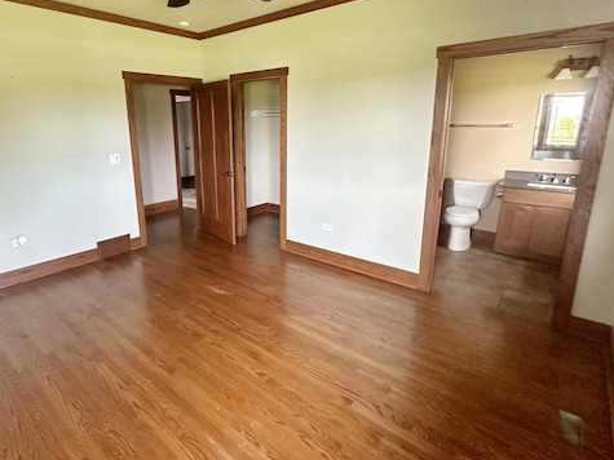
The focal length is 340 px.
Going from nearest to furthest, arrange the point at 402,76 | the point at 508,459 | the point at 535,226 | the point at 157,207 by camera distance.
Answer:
1. the point at 508,459
2. the point at 402,76
3. the point at 535,226
4. the point at 157,207

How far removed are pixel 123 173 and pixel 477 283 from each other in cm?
400

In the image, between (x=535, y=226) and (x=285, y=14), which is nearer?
(x=285, y=14)

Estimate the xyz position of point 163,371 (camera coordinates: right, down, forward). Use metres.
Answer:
(-0.92, 0.89, 2.12)

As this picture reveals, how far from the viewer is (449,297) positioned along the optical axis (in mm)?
3197

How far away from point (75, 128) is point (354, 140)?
9.59ft

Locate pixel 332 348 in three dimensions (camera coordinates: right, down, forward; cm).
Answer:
(16, 80, 244)

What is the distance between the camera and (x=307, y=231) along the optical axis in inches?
156

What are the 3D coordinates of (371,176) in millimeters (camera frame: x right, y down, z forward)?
(600, -534, 3322)

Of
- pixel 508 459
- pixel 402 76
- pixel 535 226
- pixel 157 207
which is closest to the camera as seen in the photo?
pixel 508 459

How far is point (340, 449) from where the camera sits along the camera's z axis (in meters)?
1.73

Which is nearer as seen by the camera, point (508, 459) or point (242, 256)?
point (508, 459)

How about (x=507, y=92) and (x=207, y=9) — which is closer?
(x=207, y=9)

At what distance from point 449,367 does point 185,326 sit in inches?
72.9

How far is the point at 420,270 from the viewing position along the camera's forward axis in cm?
326

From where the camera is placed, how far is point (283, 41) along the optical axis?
348cm

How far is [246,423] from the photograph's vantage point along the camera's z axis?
1.82 meters

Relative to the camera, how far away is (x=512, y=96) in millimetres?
4046

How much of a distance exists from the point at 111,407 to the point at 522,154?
15.2ft

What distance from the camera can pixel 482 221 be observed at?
450 centimetres

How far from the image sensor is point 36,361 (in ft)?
6.96

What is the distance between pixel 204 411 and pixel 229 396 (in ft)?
0.52

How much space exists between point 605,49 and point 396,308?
2227 millimetres
